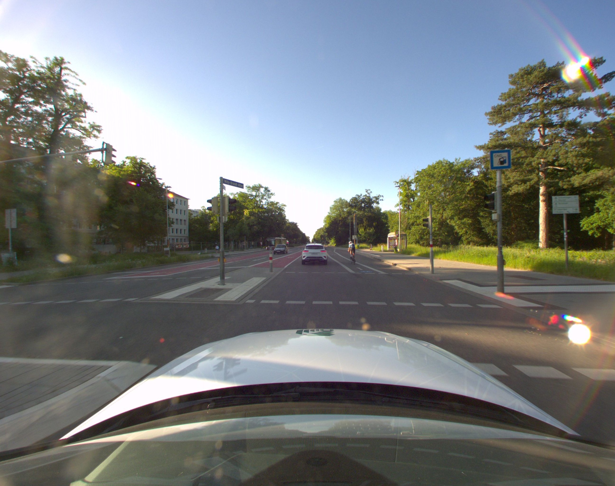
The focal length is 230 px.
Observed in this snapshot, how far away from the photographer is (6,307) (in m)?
6.42

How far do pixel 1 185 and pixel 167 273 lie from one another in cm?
1548

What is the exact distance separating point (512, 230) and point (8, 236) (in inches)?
2598

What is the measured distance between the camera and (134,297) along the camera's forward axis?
22.3ft

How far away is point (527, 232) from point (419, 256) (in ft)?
99.9

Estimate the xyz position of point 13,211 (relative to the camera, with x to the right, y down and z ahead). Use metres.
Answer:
(-19.97, -1.98, 15.39)

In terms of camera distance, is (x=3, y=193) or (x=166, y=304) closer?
(x=166, y=304)

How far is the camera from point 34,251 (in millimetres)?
19743

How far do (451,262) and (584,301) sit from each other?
1031 cm

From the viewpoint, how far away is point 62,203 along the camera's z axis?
19.2 meters

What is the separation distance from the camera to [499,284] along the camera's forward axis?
820 cm

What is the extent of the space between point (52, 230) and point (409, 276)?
26815 millimetres

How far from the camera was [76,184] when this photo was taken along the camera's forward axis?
69.3 ft

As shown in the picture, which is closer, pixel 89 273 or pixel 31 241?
pixel 89 273

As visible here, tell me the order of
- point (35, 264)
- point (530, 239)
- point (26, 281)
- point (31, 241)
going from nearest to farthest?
point (26, 281), point (35, 264), point (31, 241), point (530, 239)

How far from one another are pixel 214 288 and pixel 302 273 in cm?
457

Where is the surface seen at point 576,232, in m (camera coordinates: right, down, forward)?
(44.18, -1.54, 38.45)

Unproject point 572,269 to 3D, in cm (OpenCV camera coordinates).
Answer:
(1076, 116, 950)

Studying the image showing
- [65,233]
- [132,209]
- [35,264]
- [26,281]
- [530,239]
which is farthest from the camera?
[530,239]

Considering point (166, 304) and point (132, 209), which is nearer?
point (166, 304)

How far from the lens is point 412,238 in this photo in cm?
4244

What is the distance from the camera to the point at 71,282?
11.7 m

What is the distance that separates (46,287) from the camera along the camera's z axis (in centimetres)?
1055
